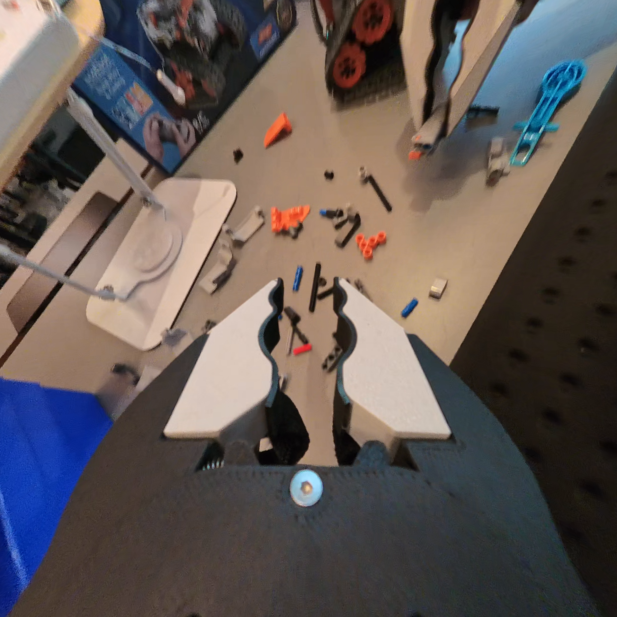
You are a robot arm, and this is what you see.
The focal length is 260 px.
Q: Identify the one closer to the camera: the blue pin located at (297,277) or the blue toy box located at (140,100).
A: blue pin
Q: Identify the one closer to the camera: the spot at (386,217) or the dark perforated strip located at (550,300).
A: dark perforated strip located at (550,300)
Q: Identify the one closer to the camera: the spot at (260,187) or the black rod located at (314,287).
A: black rod located at (314,287)
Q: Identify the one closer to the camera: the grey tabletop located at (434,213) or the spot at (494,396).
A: spot at (494,396)
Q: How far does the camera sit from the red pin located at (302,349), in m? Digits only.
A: 0.213
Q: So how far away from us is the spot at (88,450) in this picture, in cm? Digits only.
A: 21.0
